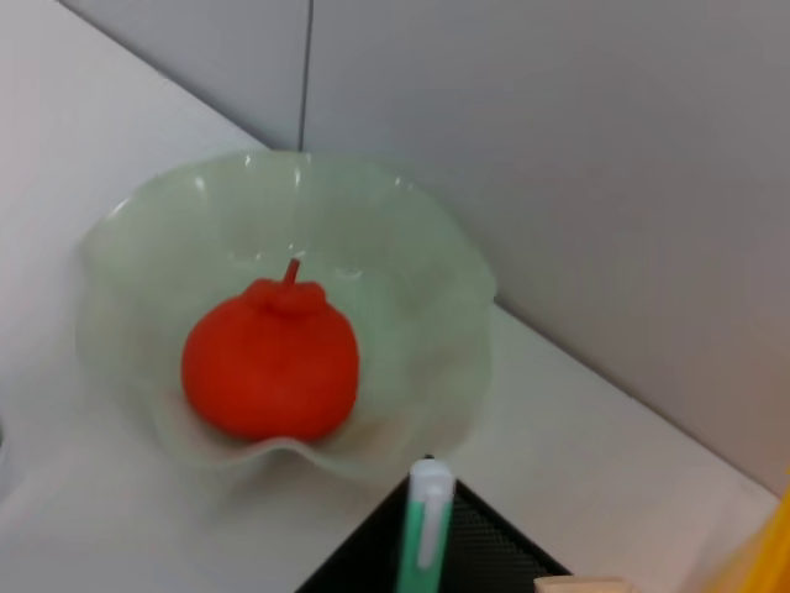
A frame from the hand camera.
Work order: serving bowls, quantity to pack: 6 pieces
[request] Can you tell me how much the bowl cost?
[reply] I can't tell its price from a photo.
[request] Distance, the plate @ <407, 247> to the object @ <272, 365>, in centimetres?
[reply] 13.3
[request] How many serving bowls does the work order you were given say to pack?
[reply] 6 pieces
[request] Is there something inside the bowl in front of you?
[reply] Yes, there is an object sitting in the bowl.
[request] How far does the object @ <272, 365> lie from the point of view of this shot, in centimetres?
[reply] 34.6
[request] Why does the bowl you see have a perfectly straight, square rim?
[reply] It doesn't; its rim is wavy and rounded.
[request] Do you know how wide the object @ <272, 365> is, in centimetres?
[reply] 8.3
